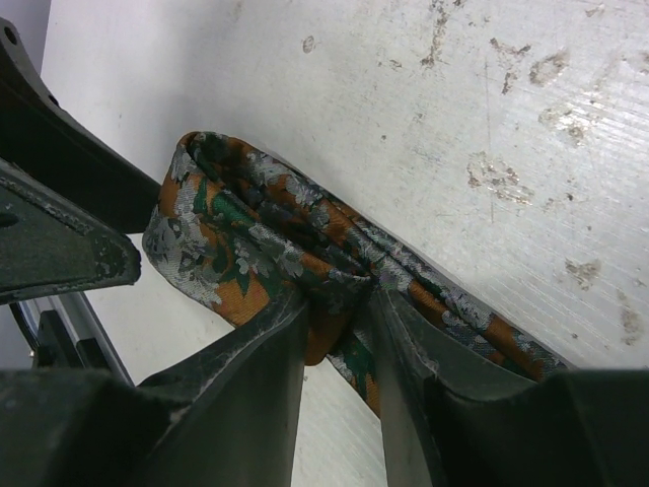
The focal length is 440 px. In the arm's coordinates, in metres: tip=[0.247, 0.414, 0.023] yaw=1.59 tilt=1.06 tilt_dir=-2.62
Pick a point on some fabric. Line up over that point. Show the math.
Fabric: at (253, 237)
Going straight down, the gripper lands at: (340, 296)
Gap right in the image ≈ -0.021 m
Gap up in the image ≈ 0.020 m
Image right, in the arm's axes = (cos(yaw), sin(yaw)) = (cos(1.59), sin(1.59)) = (-0.019, 1.000)
Image up, in the arm's axes = (-sin(yaw), cos(yaw)) = (-1.000, -0.019)
Move = gap right · image right + gap up · image up = -0.021 · (-0.019, 1.000) + 0.020 · (-1.000, -0.019) = (-0.020, -0.021) m
New position = tip + move = (0.247, 0.414) + (-0.020, -0.021) = (0.227, 0.393) m
Length of the move = √((-0.020)² + (-0.021)²) = 0.029 m
Lined up before the move (within 0.02 m)? 0.029 ≥ 0.02, so no
